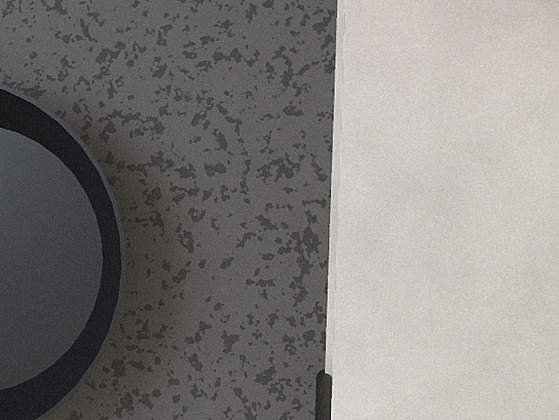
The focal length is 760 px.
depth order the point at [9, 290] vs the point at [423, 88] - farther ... the point at [9, 290]
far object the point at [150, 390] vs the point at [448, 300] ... the point at [150, 390]
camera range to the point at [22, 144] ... 20.6 inches
